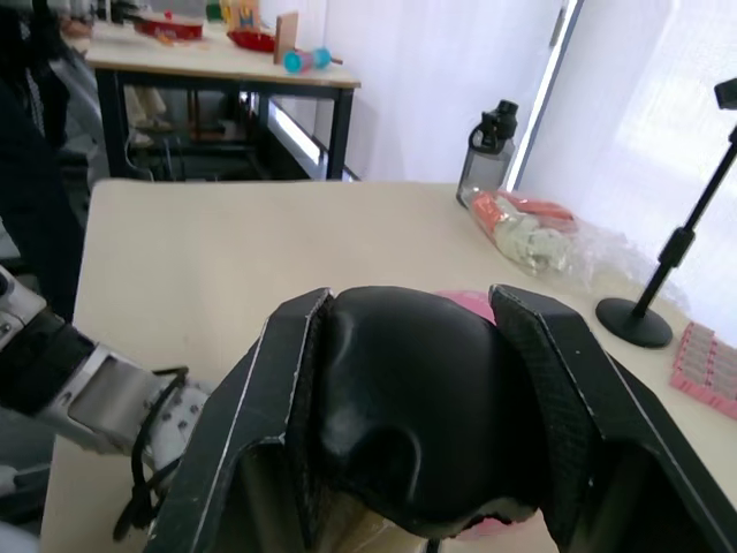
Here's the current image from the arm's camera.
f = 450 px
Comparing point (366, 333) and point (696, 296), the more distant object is point (696, 296).
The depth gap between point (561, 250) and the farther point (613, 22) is 0.15 metres.
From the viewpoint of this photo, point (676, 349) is 0.62 metres away.
